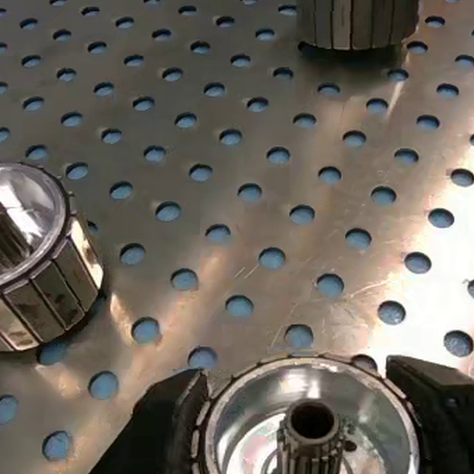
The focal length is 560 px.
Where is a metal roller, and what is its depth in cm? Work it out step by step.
Position in the image: (351, 7)
Opposite edges: (298, 8), (417, 8)
Span in the image = 417 - 298 = 119 px
Actual span: about 3.6 cm
Distance = focal length * actual span / span in the image = 560 * 3.6 / 119 = 16.9 cm
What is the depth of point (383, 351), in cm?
12.3
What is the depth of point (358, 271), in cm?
13.4
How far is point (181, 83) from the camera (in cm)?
17.3
